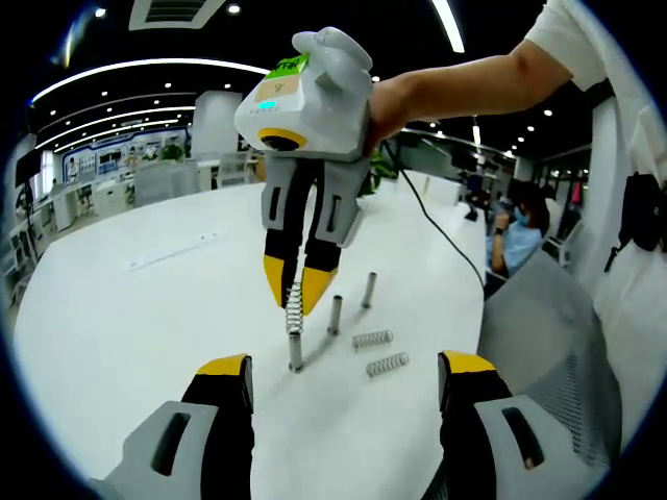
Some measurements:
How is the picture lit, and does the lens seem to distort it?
The scene is lit by bright ceiling lights against a dark ceiling, with strong fisheye curving and dark corners.
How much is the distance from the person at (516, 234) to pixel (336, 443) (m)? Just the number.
1.197
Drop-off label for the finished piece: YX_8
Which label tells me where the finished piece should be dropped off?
The finished piece should go to YX_8.
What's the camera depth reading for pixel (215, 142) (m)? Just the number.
4.376
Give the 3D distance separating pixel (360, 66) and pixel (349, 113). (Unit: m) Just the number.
0.029
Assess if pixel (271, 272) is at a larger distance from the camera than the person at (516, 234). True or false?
false
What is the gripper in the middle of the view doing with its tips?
Its yellow tips are at a coiled metal spring that sits over the top of an upright metal peg.
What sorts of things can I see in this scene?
There are grippers with yellow tips, coiled springs, upright metal pegs, a white table, grey chairs, a black cable and people in an office-like room.
